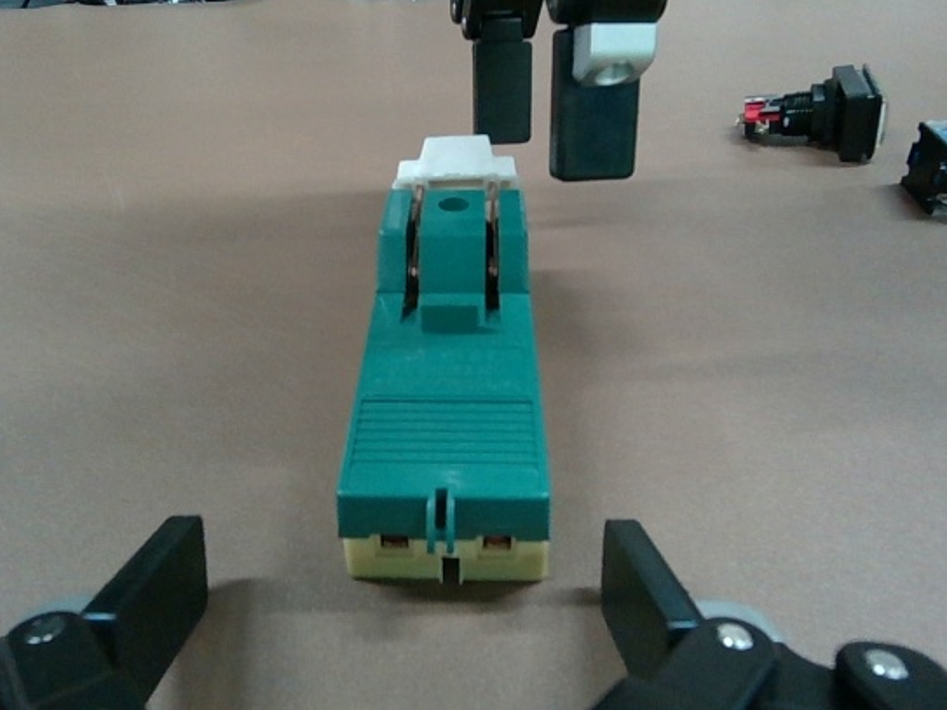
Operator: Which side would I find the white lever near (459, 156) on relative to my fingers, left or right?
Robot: I'd say right.
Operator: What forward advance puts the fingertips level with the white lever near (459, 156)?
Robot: Around 0.064 m forward.
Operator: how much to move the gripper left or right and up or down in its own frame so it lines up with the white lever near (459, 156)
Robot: It's 0.013 m right and 0.104 m up.
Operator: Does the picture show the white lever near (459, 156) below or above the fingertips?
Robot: The white lever near (459, 156) appears above the fingertips in the picture.
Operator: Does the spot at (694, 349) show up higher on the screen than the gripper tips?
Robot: Yes.
